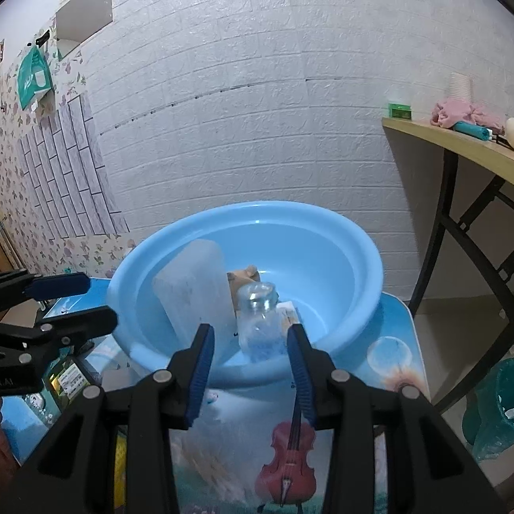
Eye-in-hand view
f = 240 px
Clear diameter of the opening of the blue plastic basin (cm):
23.8
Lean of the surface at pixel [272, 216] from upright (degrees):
31
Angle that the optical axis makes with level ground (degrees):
33
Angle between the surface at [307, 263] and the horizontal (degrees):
66
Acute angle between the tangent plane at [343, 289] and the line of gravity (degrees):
17
